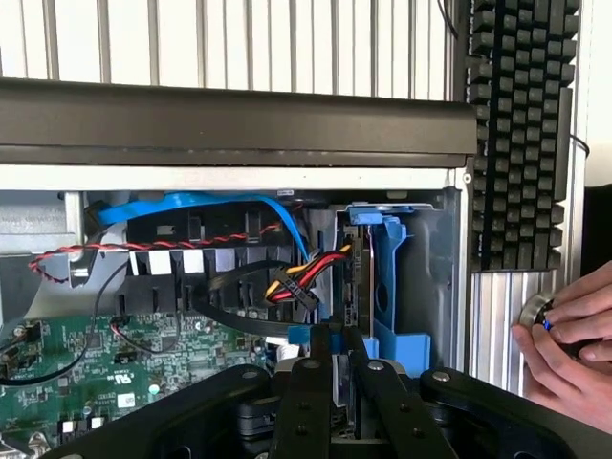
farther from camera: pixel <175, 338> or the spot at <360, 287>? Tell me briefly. The more distant is pixel <175, 338>.
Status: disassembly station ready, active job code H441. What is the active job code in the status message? H441
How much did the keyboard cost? Can't tell from the photo
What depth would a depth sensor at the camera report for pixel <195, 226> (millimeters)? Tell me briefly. Its depth is about 229 mm.
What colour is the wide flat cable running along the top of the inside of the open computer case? The wide flat cable is blue.
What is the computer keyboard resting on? A ridged, light-coloured surface
